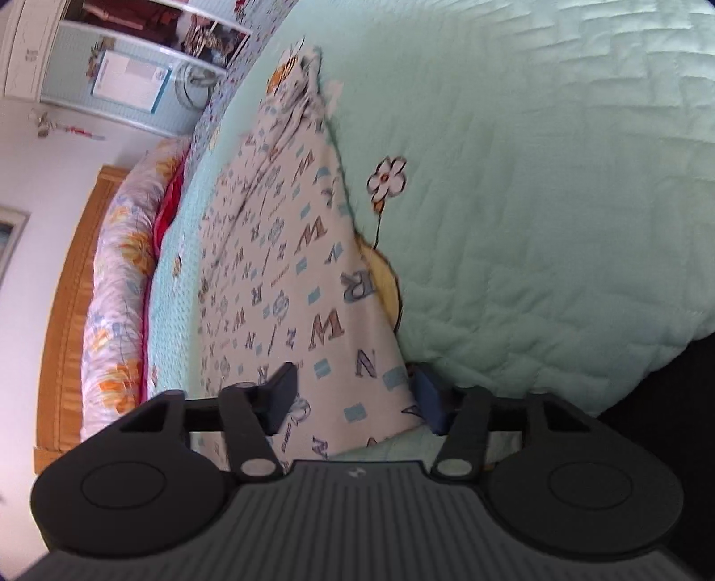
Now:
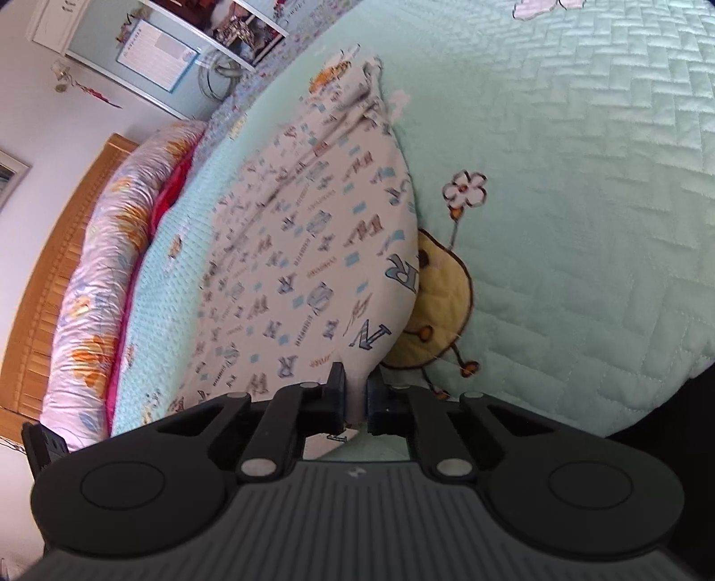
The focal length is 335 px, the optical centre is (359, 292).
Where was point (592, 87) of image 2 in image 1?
[512, 32]
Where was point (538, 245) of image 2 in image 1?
[457, 230]
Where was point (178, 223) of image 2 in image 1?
[177, 241]
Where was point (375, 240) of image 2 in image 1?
[318, 243]
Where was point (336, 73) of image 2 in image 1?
[287, 71]
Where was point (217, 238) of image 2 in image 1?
[204, 255]
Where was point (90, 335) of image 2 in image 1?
[114, 365]
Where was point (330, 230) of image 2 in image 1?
[284, 237]
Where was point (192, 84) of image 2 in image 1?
[171, 100]
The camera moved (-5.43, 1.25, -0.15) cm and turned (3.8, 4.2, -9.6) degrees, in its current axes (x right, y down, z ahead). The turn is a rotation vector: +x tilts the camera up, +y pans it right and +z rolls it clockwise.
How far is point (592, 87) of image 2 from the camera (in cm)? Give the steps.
In image 1: (512, 32)
Lens distortion: too large to triangulate
Estimated depth ≈ 14.8 cm
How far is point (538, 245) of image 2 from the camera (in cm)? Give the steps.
In image 1: (457, 230)
Lens distortion: too large to triangulate
Estimated depth ≈ 15.3 cm
